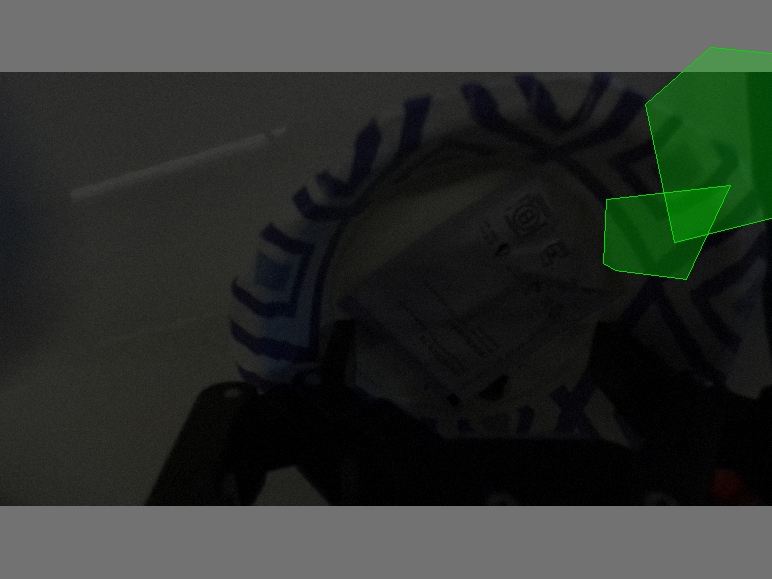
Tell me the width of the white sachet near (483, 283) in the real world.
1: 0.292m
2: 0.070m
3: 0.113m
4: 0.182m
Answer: 2
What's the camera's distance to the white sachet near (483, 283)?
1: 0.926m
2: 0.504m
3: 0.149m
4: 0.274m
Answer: 3
